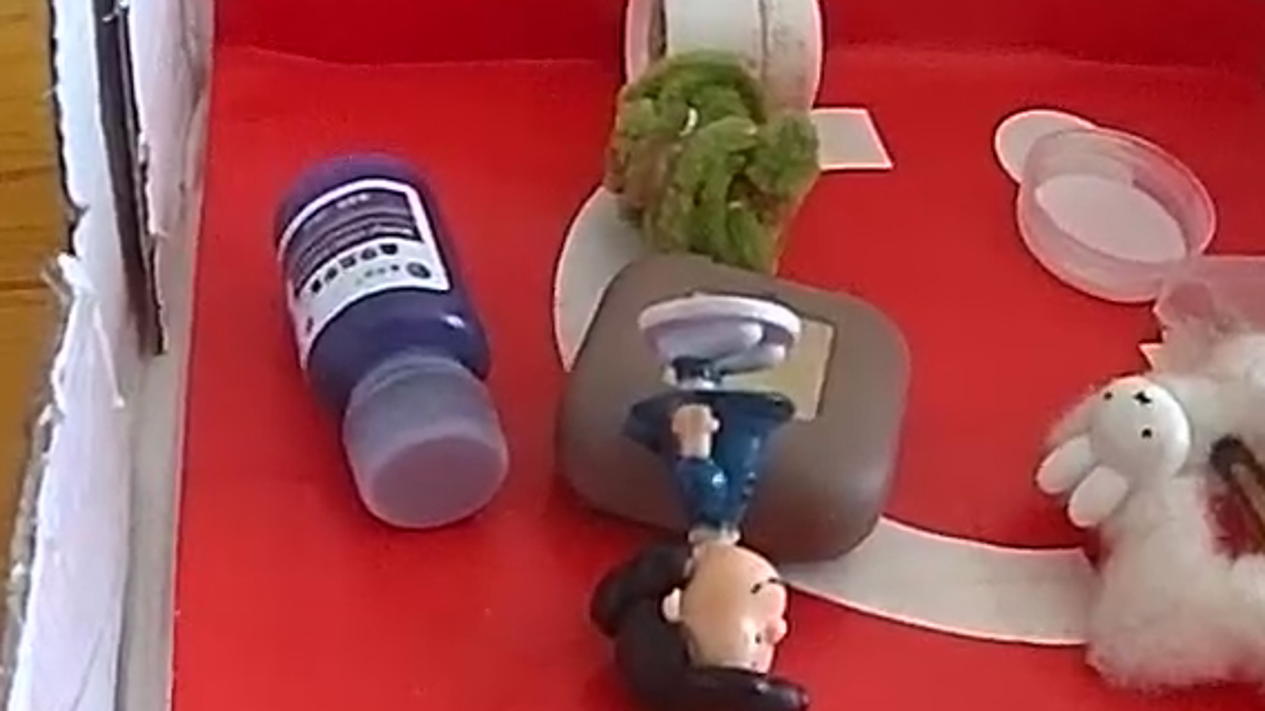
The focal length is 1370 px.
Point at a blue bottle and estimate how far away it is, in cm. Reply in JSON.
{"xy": [386, 344], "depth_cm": 18.6}
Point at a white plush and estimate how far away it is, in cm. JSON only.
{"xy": [1243, 544], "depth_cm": 17.4}
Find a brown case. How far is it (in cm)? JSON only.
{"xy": [838, 473], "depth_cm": 17.9}
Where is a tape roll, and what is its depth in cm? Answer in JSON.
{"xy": [731, 21], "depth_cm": 23.9}
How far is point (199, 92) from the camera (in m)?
0.27
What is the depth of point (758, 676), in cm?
15.4
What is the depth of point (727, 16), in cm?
23.9
